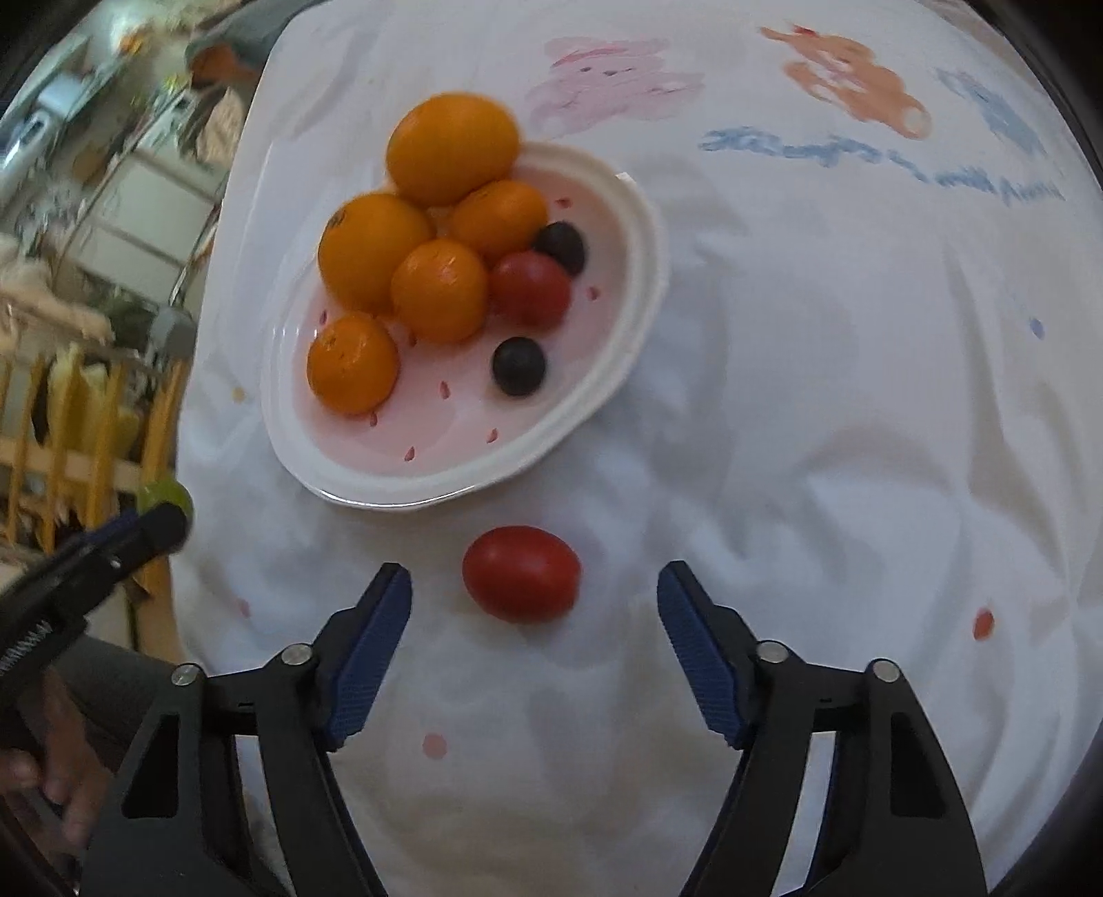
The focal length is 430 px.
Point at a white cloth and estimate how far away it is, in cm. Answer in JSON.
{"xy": [827, 413], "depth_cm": 11.5}
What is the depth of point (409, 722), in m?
0.137
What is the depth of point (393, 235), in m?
0.158
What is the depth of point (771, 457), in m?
0.121
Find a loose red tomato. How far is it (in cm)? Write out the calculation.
Position in the image: (521, 573)
Edges: (461, 566), (580, 582)
Size in the image = √((580 - 461)² + (582 - 566)²) = 120 px
Physical size ≈ 3.8 cm
Distance = focal length × physical size / size in the image = 430 × 3.8 / 120 = 13.6 cm
